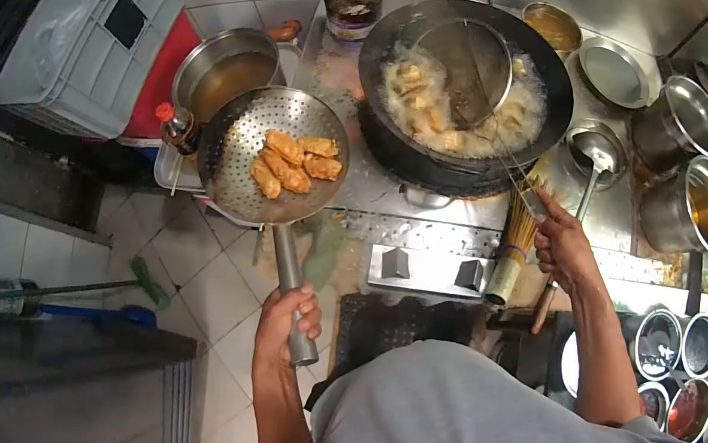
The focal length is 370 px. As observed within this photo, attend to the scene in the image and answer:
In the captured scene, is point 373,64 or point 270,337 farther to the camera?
point 373,64

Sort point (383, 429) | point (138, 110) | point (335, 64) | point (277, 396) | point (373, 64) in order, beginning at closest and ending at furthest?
point (383, 429), point (277, 396), point (373, 64), point (335, 64), point (138, 110)

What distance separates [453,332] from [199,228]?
114.4 cm

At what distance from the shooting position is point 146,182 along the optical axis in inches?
60.67

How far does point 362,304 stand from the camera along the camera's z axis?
4.611ft

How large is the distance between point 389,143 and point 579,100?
1.778ft

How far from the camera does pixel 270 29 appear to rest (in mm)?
1257

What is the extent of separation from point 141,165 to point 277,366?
1512mm

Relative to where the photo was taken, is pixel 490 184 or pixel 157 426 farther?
pixel 157 426

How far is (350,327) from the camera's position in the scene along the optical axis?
1391 millimetres

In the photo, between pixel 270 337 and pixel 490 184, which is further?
pixel 490 184

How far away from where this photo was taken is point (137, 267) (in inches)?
58.05

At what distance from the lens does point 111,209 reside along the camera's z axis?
152.4 centimetres

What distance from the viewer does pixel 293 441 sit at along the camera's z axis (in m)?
0.411

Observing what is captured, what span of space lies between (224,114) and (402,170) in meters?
0.395

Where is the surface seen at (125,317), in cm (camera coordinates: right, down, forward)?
(-103.6, 40.0, 138.3)

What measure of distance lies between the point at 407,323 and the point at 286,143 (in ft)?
3.186

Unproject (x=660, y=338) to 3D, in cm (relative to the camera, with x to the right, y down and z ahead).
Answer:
(65.3, 23.4, 55.2)

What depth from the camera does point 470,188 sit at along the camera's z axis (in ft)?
2.494

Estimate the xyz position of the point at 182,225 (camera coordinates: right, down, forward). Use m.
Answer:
(-0.765, 0.003, 1.512)

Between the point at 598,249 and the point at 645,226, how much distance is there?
0.156 metres

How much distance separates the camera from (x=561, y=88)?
643mm

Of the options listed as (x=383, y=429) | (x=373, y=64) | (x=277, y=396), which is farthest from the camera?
(x=373, y=64)
